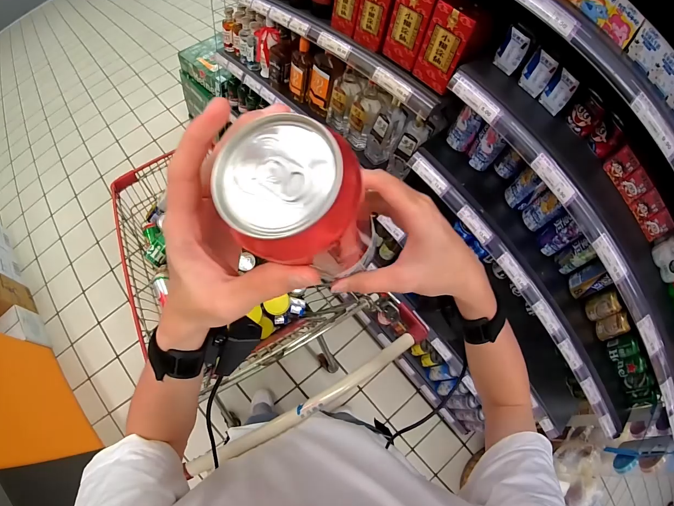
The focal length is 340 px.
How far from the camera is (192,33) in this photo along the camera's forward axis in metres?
2.204

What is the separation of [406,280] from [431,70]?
0.512m

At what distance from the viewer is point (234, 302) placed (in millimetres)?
186

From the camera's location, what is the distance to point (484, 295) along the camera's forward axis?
0.298 m

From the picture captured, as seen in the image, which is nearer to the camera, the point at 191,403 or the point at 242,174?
the point at 242,174

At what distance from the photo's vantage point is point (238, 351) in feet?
0.938

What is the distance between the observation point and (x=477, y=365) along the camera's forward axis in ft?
1.198

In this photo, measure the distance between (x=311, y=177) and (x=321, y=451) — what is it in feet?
1.198

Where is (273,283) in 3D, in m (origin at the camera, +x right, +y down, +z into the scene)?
(-0.033, 0.016, 0.175)

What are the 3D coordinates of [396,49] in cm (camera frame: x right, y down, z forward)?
(14.3, -41.9, 60.9)

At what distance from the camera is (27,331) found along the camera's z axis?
3.372 feet

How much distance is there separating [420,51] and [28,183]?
91.64 inches

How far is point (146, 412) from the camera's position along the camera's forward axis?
10.72 inches

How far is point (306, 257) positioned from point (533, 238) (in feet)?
2.393

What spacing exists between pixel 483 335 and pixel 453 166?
23.22 inches

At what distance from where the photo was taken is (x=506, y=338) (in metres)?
0.357

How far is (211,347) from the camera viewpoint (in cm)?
28.1

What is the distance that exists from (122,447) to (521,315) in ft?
3.747

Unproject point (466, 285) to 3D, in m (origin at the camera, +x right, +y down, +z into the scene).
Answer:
(0.116, 0.029, 0.283)
